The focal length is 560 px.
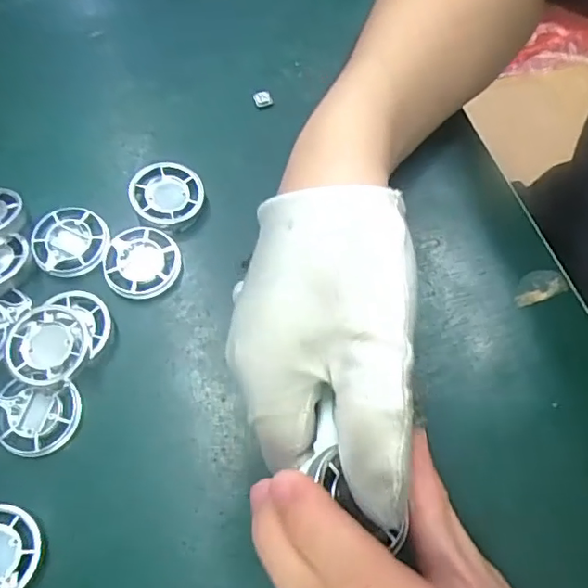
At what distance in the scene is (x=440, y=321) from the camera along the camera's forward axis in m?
0.295

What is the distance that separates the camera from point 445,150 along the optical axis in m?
0.330

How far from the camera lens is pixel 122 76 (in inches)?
13.93

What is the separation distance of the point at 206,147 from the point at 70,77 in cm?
10.4

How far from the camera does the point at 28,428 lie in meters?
0.260

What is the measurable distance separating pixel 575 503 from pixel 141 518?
20.5cm

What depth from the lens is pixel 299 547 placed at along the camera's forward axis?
16.6 cm

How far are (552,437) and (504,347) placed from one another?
0.048 metres

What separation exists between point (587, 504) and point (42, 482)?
25.3 centimetres

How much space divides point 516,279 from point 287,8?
0.773 ft

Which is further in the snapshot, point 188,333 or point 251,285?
point 188,333

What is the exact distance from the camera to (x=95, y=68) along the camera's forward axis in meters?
0.354

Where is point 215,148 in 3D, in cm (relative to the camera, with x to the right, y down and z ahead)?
(-4.6, -8.6, 33.2)

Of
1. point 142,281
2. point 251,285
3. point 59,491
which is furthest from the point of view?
point 142,281

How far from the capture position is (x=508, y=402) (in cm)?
28.2

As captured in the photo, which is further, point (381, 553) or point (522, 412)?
point (522, 412)

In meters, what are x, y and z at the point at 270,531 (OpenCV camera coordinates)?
(-0.007, 0.075, 0.176)

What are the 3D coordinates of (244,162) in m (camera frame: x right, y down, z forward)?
(-0.029, -0.077, 0.329)

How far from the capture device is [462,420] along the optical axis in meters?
0.284

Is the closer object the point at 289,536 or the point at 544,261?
the point at 289,536

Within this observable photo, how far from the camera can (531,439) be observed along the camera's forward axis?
0.274m

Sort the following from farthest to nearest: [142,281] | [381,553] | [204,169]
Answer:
[204,169] → [142,281] → [381,553]

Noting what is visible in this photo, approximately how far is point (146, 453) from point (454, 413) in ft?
0.512
